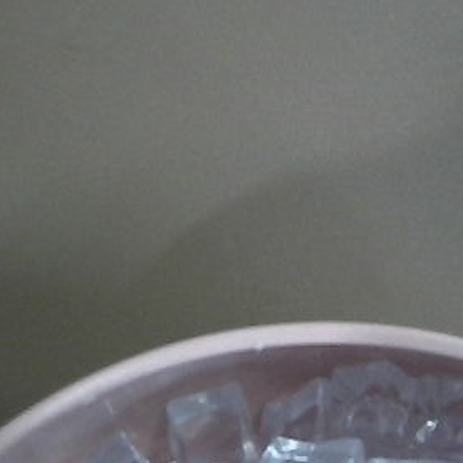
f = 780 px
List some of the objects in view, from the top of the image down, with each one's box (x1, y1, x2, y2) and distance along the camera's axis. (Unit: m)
- clear plastic cube: [329, 361, 418, 456]; 0.191 m
- clear plastic cube: [262, 377, 329, 443]; 0.196 m

